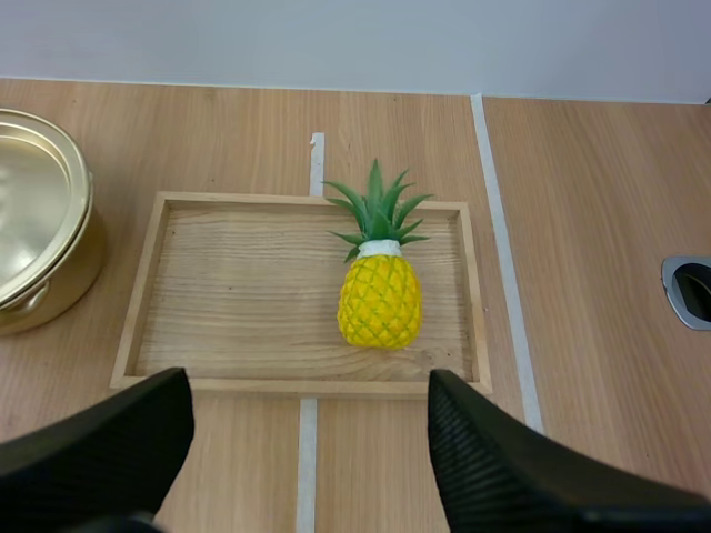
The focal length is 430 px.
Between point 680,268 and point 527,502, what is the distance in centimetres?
40.9

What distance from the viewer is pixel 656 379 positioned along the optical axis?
334 millimetres

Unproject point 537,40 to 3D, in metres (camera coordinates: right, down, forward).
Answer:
(0.164, -0.212, 0.395)

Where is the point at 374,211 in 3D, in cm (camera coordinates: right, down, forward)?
(1.1, -4.1, 30.5)

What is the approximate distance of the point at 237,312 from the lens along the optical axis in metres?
0.332

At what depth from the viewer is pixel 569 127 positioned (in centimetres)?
44.1

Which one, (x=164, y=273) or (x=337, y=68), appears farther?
(x=337, y=68)

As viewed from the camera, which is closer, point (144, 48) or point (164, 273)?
point (164, 273)

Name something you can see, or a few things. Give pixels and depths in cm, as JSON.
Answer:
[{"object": "tray", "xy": [222, 300], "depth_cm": 33.6}, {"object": "pot", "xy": [39, 222], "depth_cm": 28.7}, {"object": "pineapple", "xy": [380, 300], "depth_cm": 28.1}]

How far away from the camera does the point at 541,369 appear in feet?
1.092

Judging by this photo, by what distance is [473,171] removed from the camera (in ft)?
1.350

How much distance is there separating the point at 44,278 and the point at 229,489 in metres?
0.182

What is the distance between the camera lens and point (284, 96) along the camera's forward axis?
0.441 m

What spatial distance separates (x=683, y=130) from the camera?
447mm

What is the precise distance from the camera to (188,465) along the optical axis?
0.958 ft

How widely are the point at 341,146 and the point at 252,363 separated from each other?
0.222 m

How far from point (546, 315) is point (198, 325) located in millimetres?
275

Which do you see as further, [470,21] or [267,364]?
[470,21]
